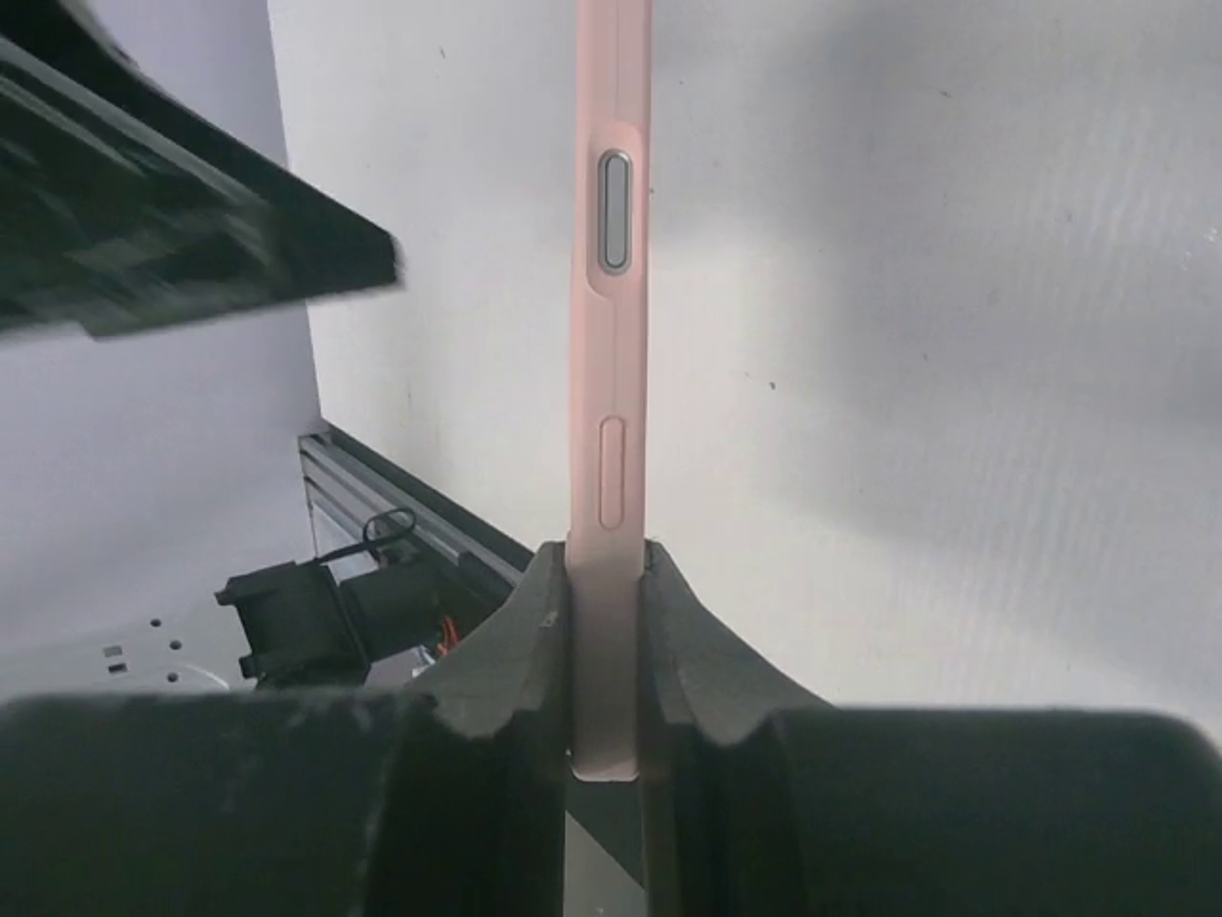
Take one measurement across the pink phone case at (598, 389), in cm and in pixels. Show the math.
True size: about 1.1 cm
Endpoints: (571, 389), (644, 390)
Apparent size = sqrt((644 - 571)^2 + (390 - 389)^2) = 73 px
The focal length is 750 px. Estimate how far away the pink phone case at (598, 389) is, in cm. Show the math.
Depth = focal length * true size / apparent size = 750 * 1.1 / 73 = 11.3 cm
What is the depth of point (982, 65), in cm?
19.6
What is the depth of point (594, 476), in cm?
11.7
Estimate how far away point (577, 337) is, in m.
0.116
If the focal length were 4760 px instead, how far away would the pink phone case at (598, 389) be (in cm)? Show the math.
Depth = focal length * true size / apparent size = 4760 * 1.1 / 73 = 71.7 cm
